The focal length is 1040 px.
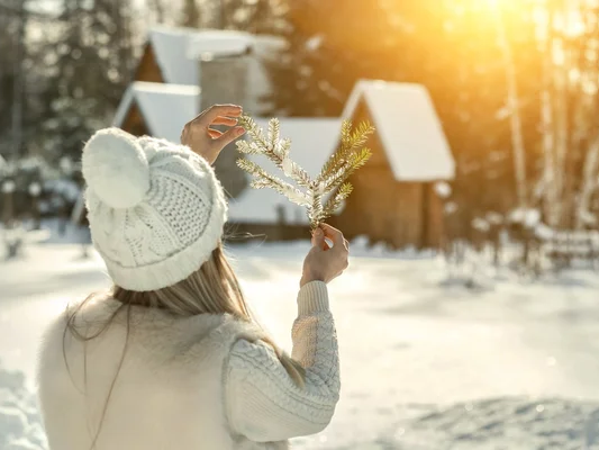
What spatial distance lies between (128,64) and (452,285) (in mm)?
28857

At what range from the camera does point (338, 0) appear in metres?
32.9

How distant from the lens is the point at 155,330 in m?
2.24

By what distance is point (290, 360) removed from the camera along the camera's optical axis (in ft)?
7.45

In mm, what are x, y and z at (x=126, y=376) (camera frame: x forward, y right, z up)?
(2257, -374, -327)

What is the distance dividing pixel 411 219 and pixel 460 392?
57.7 ft

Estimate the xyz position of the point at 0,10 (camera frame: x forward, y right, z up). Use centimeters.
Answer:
(4646, -1330, 953)

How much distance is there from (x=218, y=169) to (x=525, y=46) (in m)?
8.96

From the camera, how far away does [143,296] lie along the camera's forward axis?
2.33 meters

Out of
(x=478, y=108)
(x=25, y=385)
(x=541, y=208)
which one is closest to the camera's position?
(x=25, y=385)

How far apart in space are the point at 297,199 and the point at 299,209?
80.0ft

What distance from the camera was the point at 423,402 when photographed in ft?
27.7

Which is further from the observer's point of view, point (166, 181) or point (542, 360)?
point (542, 360)

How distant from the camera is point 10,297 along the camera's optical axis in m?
15.2

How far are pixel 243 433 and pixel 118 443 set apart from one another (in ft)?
0.96

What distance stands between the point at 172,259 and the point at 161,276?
0.16 feet

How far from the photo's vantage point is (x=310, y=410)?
7.39 feet

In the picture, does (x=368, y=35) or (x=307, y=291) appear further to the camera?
(x=368, y=35)

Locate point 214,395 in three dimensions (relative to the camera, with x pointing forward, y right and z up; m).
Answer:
(2.16, -0.18, -0.35)

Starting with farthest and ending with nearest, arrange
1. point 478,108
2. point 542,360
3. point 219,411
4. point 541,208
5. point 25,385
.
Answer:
point 478,108, point 541,208, point 542,360, point 25,385, point 219,411

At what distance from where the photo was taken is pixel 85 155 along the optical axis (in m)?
2.27

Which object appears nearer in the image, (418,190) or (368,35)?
(418,190)

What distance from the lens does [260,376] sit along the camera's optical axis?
214cm
